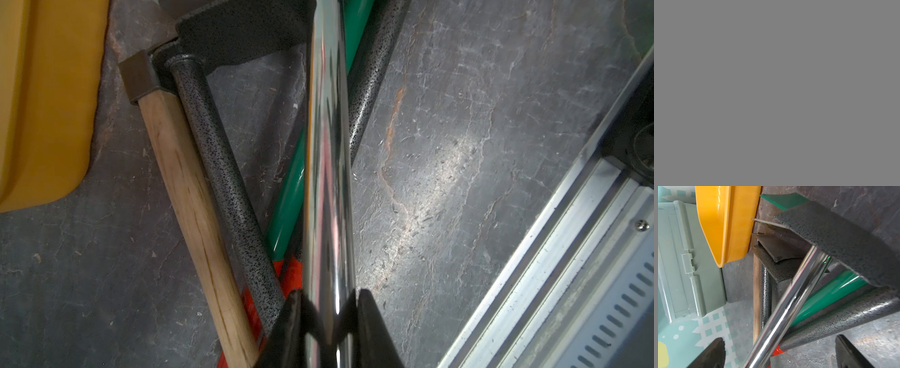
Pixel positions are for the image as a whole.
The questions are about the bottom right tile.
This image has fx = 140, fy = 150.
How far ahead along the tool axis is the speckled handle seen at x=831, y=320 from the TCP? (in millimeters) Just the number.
52

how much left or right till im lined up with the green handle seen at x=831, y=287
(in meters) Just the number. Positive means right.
+0.058

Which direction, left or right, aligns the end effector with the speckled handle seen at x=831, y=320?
right

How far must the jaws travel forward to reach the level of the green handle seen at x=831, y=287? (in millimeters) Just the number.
71

